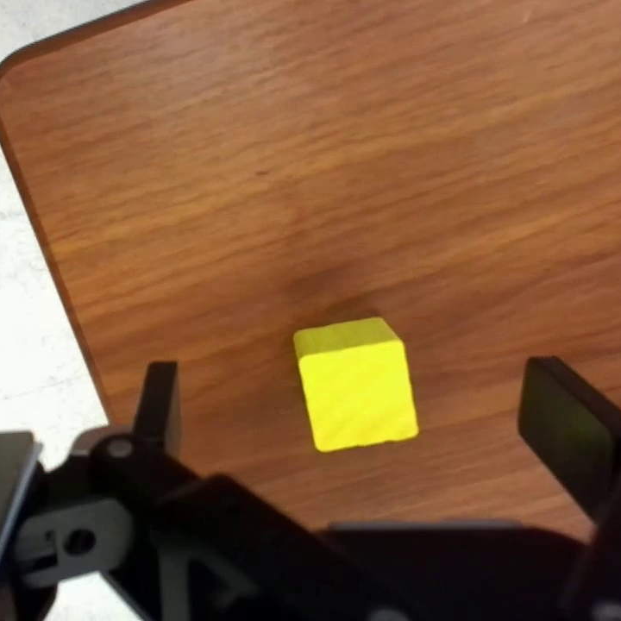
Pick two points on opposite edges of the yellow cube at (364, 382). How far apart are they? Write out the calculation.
Physical size ≈ 2.7 cm
Opposite edges: (305, 392), (408, 375)
Size in pixels = sqrt((408 - 305)^2 + (392 - 375)^2) = 104 px
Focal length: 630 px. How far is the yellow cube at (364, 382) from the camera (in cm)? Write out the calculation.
Distance from the camera = focal length * physical size / size in pixels = 630 * 2.7 / 104 = 16.4 cm
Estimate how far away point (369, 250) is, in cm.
19.7
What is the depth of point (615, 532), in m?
0.085
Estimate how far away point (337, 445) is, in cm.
16.7
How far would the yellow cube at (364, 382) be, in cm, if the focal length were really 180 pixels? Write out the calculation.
Distance from the camera = focal length * physical size / size in pixels = 180 * 2.7 / 104 = 4.7 cm
